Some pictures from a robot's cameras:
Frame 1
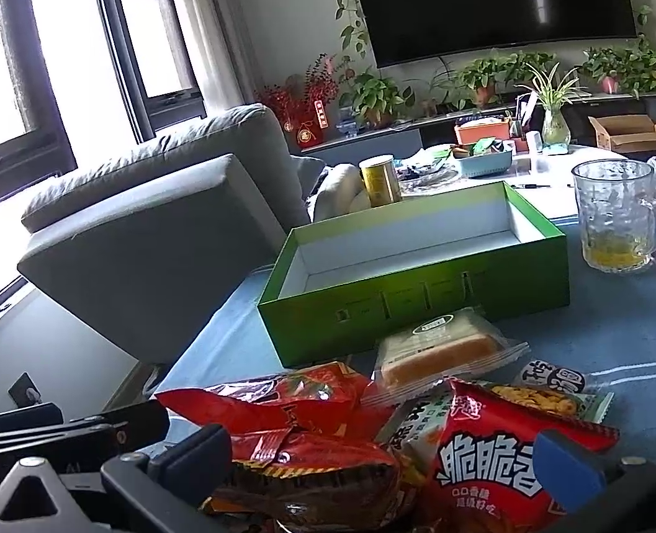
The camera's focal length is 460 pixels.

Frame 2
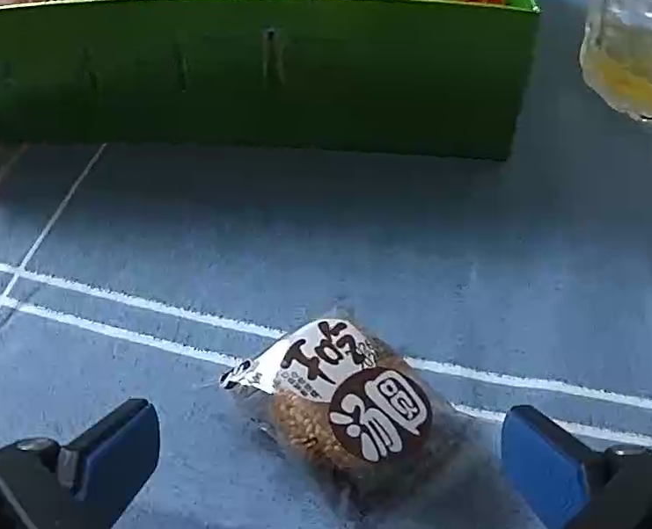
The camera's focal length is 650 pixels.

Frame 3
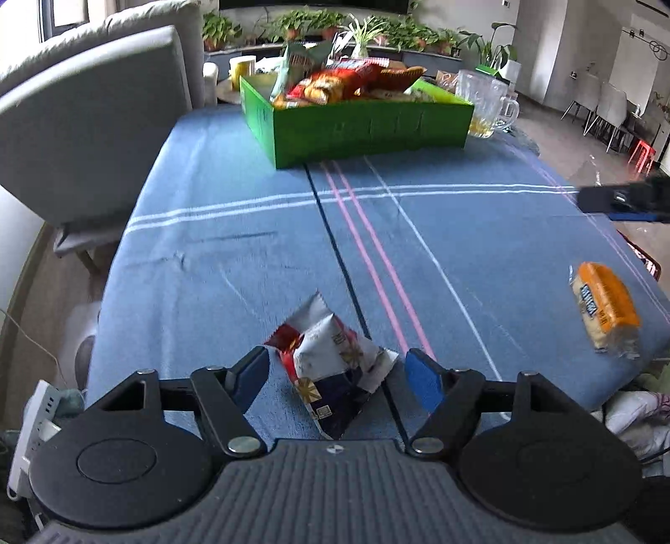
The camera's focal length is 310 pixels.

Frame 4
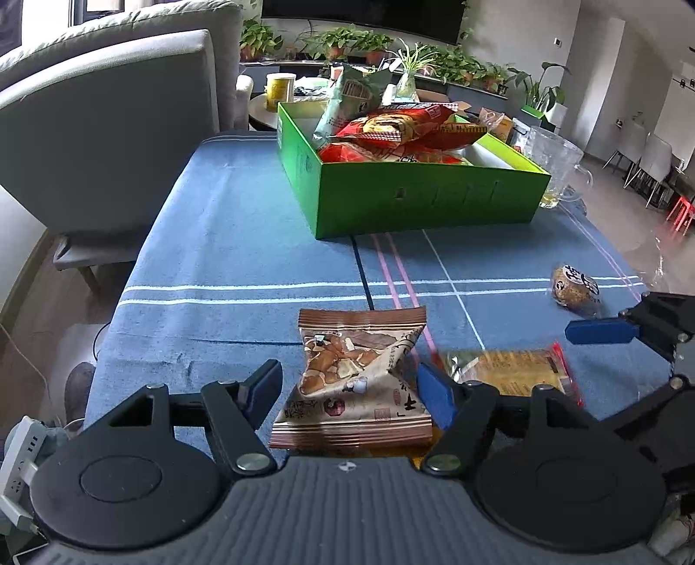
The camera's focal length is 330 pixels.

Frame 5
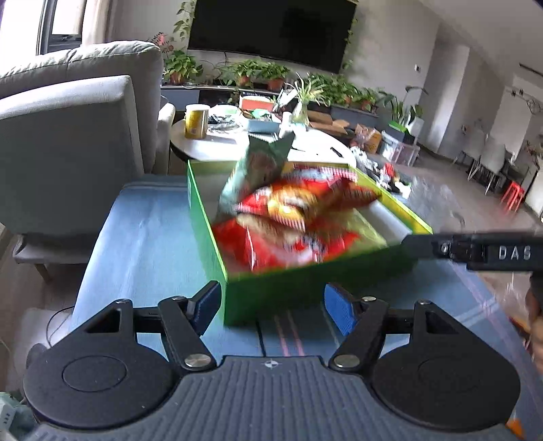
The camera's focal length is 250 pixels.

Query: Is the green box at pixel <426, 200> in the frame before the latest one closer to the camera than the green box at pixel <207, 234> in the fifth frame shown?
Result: no
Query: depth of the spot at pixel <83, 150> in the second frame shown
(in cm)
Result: 26
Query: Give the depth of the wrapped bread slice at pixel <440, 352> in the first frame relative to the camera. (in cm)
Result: 27
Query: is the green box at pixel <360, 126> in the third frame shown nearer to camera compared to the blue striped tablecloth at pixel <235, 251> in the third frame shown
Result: no
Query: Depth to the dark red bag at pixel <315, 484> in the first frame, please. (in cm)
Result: 16
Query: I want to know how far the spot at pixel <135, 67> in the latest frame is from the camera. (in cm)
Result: 36
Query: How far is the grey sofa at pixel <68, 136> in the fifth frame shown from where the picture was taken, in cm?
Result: 31
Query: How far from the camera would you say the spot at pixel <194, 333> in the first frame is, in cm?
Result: 100
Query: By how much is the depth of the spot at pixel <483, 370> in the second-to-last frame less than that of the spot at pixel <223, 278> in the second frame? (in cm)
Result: 5
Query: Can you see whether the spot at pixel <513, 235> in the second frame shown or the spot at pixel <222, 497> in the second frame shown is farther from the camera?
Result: spot at pixel <513, 235> in the second frame shown
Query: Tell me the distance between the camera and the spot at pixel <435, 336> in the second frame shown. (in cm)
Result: 20
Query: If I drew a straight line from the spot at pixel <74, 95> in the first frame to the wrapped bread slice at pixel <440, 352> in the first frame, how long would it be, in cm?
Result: 186
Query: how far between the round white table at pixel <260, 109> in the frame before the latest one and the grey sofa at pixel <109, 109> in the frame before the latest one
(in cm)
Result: 58
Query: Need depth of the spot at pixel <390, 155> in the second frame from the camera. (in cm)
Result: 26
